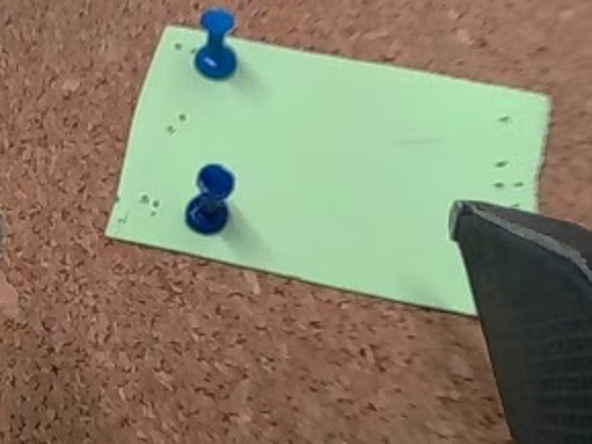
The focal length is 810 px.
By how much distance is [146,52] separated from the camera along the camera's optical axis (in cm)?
16.2

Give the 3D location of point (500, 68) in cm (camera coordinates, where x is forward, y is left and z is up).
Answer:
(17.8, -4.2, 3.3)

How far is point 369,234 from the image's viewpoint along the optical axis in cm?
15.0

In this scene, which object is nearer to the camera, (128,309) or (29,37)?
(128,309)

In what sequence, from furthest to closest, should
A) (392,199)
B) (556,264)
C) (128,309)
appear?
(392,199) > (128,309) > (556,264)

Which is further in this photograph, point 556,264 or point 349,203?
point 349,203

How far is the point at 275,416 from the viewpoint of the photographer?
12.9cm

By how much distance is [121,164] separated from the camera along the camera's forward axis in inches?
5.80

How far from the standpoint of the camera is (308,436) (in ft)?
0.42

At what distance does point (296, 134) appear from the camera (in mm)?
158

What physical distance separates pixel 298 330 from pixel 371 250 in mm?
21

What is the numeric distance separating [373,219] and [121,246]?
46 millimetres

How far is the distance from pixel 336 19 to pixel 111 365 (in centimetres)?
9.2

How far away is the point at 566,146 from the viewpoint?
0.558 feet

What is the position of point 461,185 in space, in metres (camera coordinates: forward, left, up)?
(0.160, -0.030, 0.007)

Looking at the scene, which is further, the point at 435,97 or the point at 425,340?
the point at 435,97

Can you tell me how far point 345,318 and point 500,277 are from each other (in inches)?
1.59

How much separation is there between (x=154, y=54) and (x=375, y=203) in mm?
54

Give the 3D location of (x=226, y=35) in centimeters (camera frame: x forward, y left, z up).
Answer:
(16.8, 1.5, 3.9)

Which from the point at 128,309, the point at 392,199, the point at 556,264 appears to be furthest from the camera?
the point at 392,199

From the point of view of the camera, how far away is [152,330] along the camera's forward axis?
0.13 m

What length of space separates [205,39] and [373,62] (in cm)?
3.6

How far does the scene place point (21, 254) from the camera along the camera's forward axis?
0.13 m
